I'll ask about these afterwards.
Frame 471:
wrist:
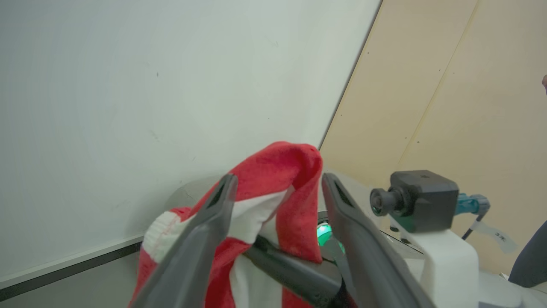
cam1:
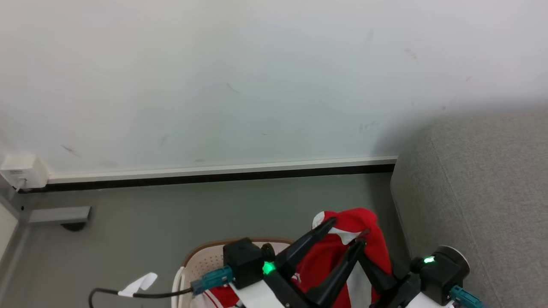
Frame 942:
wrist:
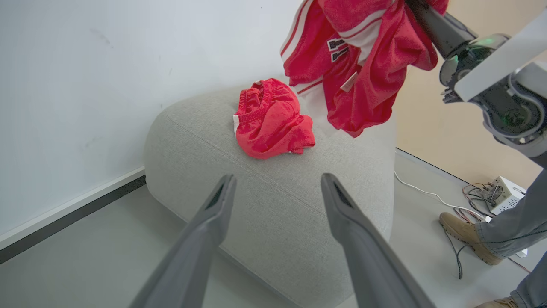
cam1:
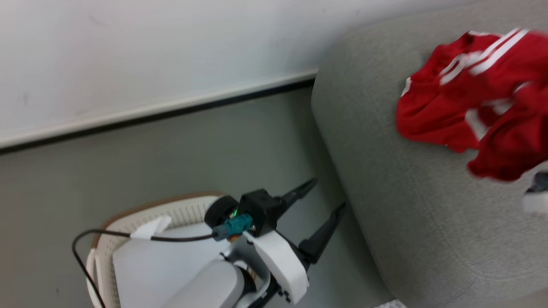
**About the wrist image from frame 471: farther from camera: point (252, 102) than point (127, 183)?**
Yes

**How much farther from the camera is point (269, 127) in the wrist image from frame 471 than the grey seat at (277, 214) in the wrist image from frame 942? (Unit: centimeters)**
68.8

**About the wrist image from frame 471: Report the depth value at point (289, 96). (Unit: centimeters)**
107.6

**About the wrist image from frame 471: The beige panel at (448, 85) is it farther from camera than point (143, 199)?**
Yes

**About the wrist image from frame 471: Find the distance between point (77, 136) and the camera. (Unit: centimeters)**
44.6

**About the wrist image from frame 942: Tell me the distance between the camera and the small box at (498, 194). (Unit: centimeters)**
126.0

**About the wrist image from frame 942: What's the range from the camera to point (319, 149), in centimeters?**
43.6

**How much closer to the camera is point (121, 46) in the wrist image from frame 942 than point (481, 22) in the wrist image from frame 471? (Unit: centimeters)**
44.9

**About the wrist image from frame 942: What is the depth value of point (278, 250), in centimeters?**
37.9

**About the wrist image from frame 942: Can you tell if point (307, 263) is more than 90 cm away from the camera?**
No

